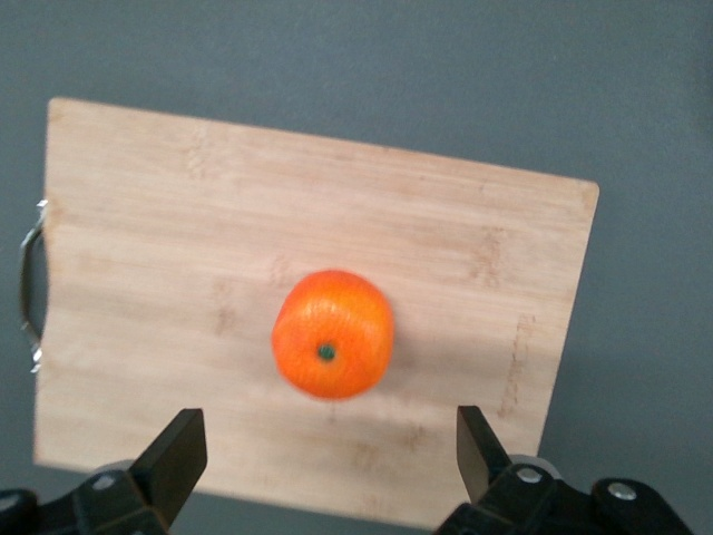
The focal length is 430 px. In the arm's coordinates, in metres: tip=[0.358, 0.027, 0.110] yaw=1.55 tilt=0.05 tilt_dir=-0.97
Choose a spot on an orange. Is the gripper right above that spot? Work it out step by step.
Orange: at (332, 331)
Where the gripper would land: (343, 382)
Error right in the picture: about -0.005 m
Error up in the picture: about 0.027 m
Picture right, in the arm's axes = (cos(yaw), sin(yaw)) = (cos(1.55), sin(1.55)) = (0.021, 1.000)
Picture up, in the arm's axes = (-sin(yaw), cos(yaw)) = (-1.000, 0.021)
Move = error right * picture right + error up * picture up = -0.005 * (0.021, 1.000) + 0.027 * (-1.000, 0.021) = (-0.027, -0.004) m
Target = tip + move = (0.358, 0.027) + (-0.027, -0.004) = (0.331, 0.023) m
Length of the move = sqrt((-0.027)^2 + (-0.004)^2) = 0.027 m
Lined up (within 0.02 m)? 0.027 >= 0.02, so no
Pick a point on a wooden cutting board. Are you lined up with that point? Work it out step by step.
Wooden cutting board: at (186, 223)
Where the gripper would land: (343, 382)
Error right in the picture: about -0.099 m
Error up in the picture: about 0.082 m
Picture right, in the arm's axes = (cos(yaw), sin(yaw)) = (cos(1.55), sin(1.55)) = (0.021, 1.000)
Picture up, in the arm's axes = (-sin(yaw), cos(yaw)) = (-1.000, 0.021)
Move = error right * picture right + error up * picture up = -0.099 * (0.021, 1.000) + 0.082 * (-1.000, 0.021) = (-0.084, -0.097) m
Target = tip + move = (0.358, 0.027) + (-0.084, -0.097) = (0.274, -0.070) m
Length of the move = sqrt((-0.084)^2 + (-0.097)^2) = 0.128 m
Lined up (within 0.02 m)? 0.128 >= 0.02, so no
